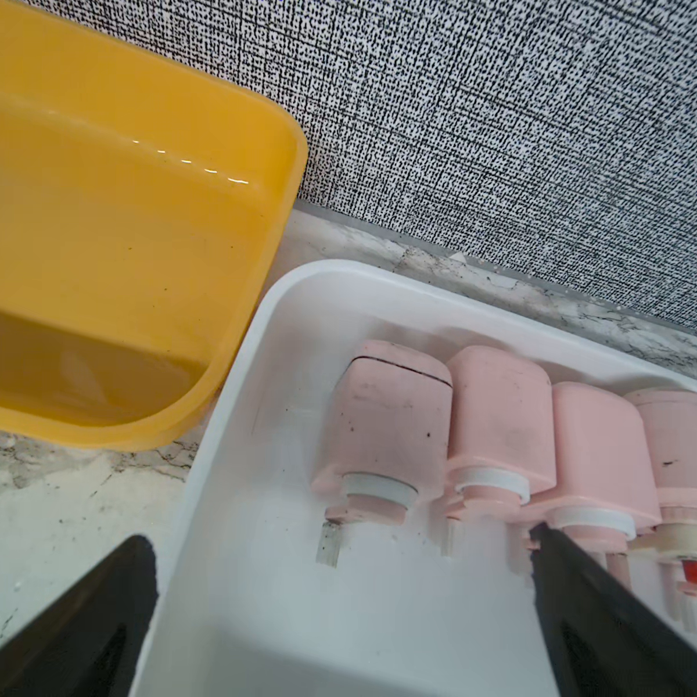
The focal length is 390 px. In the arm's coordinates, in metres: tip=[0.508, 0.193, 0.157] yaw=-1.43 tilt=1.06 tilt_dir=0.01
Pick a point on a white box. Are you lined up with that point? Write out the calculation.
White box: at (313, 284)
Going straight down, the gripper lands at: (285, 587)
Gap right in the image ~ -0.004 m
Gap up in the image ~ 0.139 m
Image right, in the arm's axes = (cos(yaw), sin(yaw)) = (cos(-1.43), sin(-1.43)) = (0.140, -0.990)
Image up, in the arm's axes = (-sin(yaw), cos(yaw)) = (0.990, 0.140)
Move = gap right * image right + gap up * image up = -0.004 * (0.140, -0.990) + 0.139 * (0.990, 0.140) = (0.137, 0.023) m
Goal = tip + move = (0.508, 0.193) + (0.137, 0.023) = (0.645, 0.216) m
Distance to move = sqrt(0.137**2 + 0.023**2) = 0.139 m
Lined up (within 0.02 m)? 0.139 >= 0.02, so no
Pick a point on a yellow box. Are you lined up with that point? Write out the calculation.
Yellow box: at (222, 241)
Going straight down, the gripper lands at: (285, 587)
Gap right in the image ~ -0.070 m
Gap up in the image ~ 0.219 m
Image right, in the arm's axes = (cos(yaw), sin(yaw)) = (cos(-1.43), sin(-1.43)) = (0.140, -0.990)
Image up, in the arm's axes = (-sin(yaw), cos(yaw)) = (0.990, 0.140)
Move = gap right * image right + gap up * image up = -0.070 * (0.140, -0.990) + 0.219 * (0.990, 0.140) = (0.207, 0.100) m
Goal = tip + move = (0.508, 0.193) + (0.207, 0.100) = (0.715, 0.293) m
Distance to move = sqrt(0.207**2 + 0.100**2) = 0.230 m
Lined up (within 0.02 m)? 0.230 >= 0.02, so no
